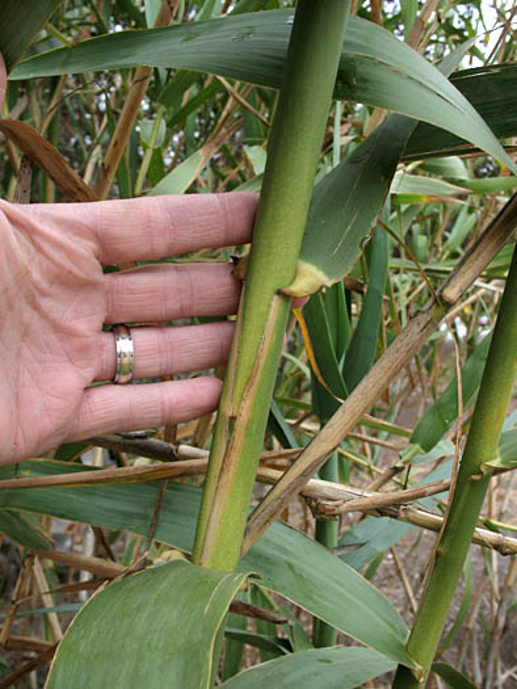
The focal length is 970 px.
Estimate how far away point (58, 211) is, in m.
0.41
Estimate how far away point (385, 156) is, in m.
0.35
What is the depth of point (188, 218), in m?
0.41
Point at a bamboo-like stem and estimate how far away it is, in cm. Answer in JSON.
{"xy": [330, 542], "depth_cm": 49.2}
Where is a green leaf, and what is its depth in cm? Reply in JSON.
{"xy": [267, 57], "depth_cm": 33.6}
